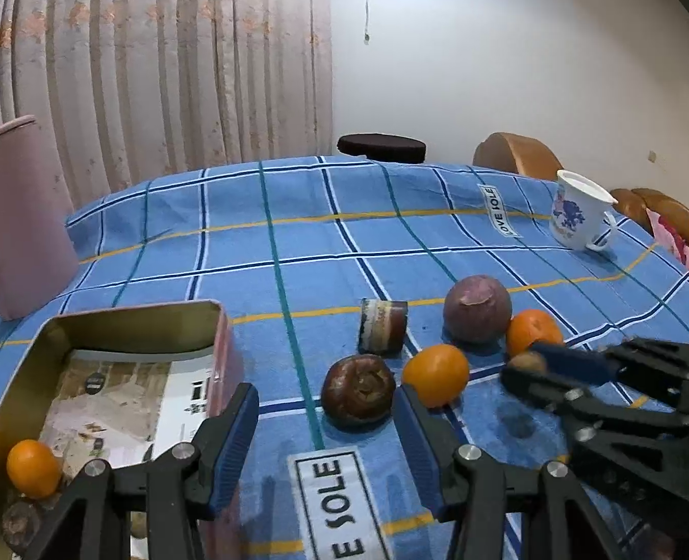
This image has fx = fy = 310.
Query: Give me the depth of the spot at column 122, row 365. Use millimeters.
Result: 174 mm.
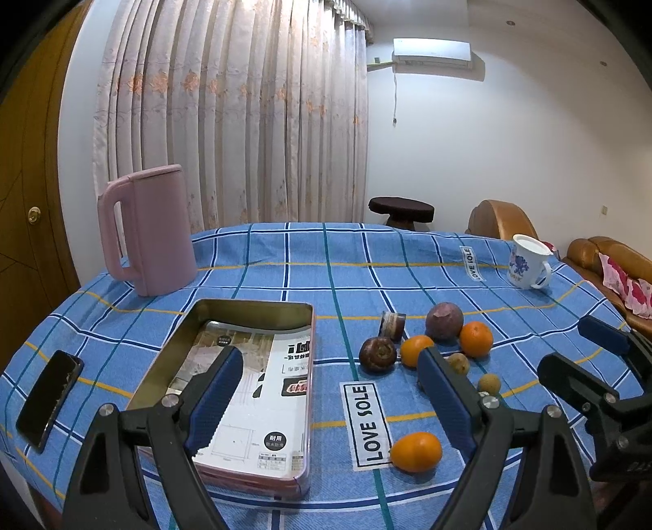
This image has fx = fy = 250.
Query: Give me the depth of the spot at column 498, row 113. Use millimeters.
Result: 1620 mm.
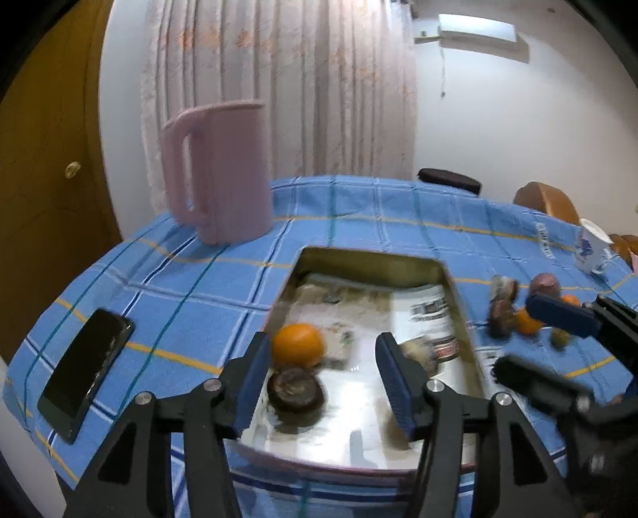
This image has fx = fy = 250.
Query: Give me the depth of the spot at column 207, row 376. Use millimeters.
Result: 165 mm.
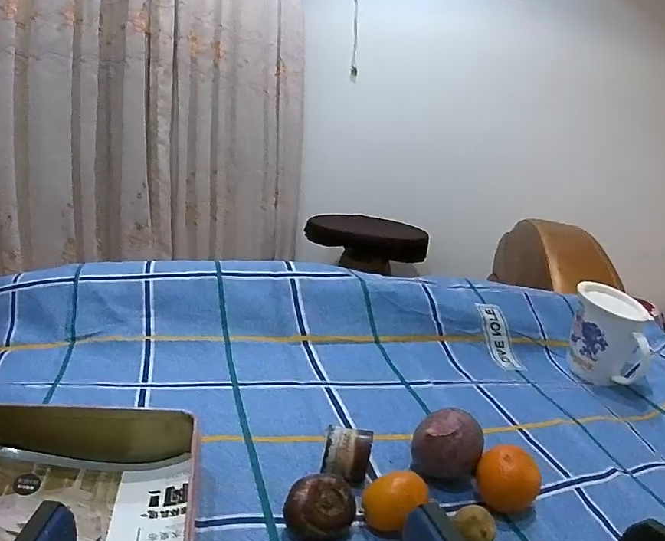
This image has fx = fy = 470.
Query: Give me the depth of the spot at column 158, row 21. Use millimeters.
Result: 1382 mm.
